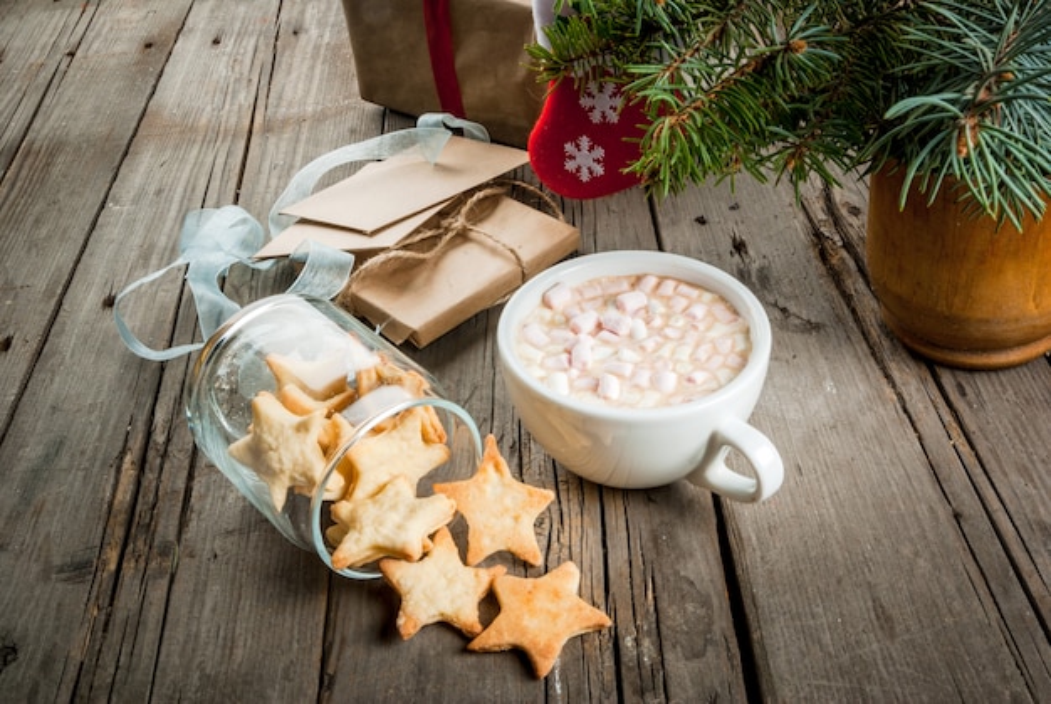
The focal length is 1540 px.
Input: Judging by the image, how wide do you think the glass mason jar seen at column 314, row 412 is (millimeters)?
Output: Maybe 89 mm.
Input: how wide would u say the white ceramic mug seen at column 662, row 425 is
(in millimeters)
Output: My estimate is 124 mm.
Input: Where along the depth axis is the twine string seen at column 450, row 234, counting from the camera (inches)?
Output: It's 29 in away.
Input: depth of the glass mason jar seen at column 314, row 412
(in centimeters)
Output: It's about 60 cm away.
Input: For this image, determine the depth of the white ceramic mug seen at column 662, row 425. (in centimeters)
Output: 58 cm, roughly.
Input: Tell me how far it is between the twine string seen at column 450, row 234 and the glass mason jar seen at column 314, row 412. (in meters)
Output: About 0.17 m.
